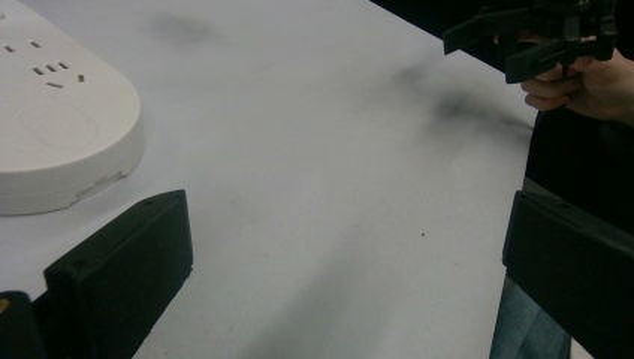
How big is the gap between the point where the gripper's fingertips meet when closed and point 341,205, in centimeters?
10.9

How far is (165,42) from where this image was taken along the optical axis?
285 mm

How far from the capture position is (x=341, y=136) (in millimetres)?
274

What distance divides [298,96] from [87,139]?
0.583 ft

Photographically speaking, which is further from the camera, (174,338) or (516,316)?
(516,316)

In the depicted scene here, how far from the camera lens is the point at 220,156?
217 mm

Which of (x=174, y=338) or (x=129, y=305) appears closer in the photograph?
(x=129, y=305)

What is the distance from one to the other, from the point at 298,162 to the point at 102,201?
12.2 cm

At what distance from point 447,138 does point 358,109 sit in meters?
0.098

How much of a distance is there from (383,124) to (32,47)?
0.258 meters

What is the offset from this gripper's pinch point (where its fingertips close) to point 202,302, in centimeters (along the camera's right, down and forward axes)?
(-6.4, 5.1, 3.9)

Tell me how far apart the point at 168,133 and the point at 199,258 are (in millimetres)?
95

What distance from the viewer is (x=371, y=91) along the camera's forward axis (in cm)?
34.3

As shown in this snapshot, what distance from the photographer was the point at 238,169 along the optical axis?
8.44 inches

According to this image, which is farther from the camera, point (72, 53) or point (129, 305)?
point (72, 53)

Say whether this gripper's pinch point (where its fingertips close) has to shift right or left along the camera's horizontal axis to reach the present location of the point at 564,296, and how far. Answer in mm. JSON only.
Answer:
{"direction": "right", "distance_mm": 45}

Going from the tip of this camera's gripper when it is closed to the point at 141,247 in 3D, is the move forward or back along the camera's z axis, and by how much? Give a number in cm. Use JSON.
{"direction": "back", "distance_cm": 4.7}

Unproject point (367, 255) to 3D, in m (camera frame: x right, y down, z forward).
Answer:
(0.031, 0.046, 0.200)

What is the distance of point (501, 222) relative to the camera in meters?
0.263

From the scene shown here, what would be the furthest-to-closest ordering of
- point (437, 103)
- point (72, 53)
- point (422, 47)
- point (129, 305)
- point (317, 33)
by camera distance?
point (422, 47) → point (317, 33) → point (437, 103) → point (72, 53) → point (129, 305)

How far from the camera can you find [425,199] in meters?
0.253

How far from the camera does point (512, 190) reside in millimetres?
300

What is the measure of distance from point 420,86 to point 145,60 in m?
0.295

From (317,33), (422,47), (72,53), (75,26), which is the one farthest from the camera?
(422,47)

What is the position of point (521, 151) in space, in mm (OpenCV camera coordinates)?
(227, -31, 359)

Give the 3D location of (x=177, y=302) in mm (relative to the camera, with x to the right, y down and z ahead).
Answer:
(-65, 57, 150)

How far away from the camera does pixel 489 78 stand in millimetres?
484
